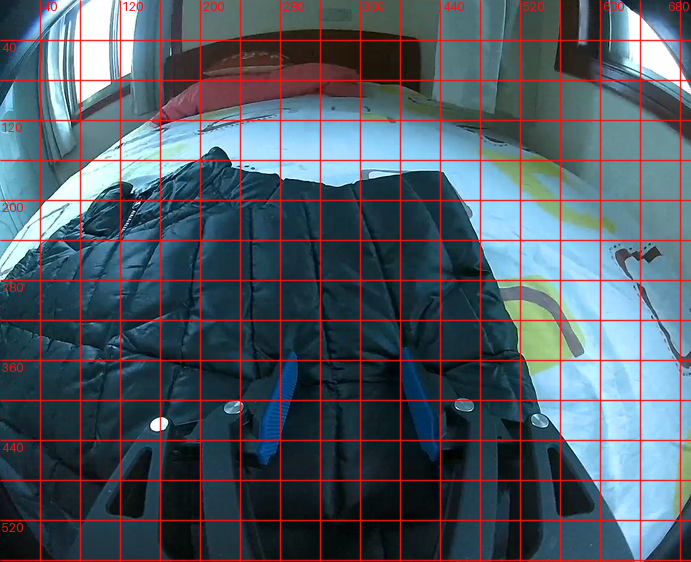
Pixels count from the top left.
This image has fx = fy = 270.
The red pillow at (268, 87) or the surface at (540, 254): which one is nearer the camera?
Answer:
The surface at (540, 254).
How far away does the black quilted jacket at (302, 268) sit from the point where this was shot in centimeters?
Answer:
14.9 centimeters.
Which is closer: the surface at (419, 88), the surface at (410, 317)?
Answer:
The surface at (410, 317).
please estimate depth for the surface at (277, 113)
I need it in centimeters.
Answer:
55.6 centimeters.
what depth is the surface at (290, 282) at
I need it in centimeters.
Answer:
14.3 centimeters.
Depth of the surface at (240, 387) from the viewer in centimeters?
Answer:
10.4 centimeters.
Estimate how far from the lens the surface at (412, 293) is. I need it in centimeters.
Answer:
13.6 centimeters.
